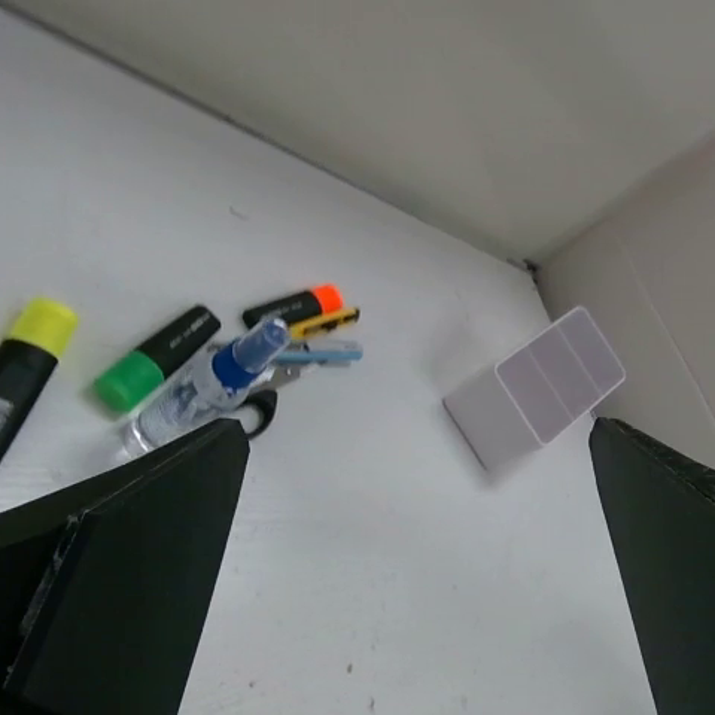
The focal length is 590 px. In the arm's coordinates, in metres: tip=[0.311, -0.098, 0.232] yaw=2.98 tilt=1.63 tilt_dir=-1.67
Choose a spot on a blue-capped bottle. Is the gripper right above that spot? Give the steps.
Blue-capped bottle: at (212, 386)
Going straight down, the gripper lands at: (67, 647)
Error right in the image ≈ -0.006 m (measured in the arm's xy plane; from this camera angle, the point appears right of the landing spot)
Error up in the image ≈ 0.102 m
Image right, in the arm's axes = (cos(yaw), sin(yaw)) = (cos(2.98), sin(2.98)) = (-0.987, 0.161)
Image up, in the arm's axes = (-sin(yaw), cos(yaw)) = (-0.161, -0.987)
Move = error right · image right + error up · image up = -0.006 · (-0.987, 0.161) + 0.102 · (-0.161, -0.987) = (-0.010, -0.102) m
New position = tip + move = (0.311, -0.098) + (-0.010, -0.102) = (0.301, -0.200) m
Length of the move = √((-0.010)² + (-0.102)²) = 0.102 m
Lined up (within 0.02 m)? 0.102 ≥ 0.02, so no
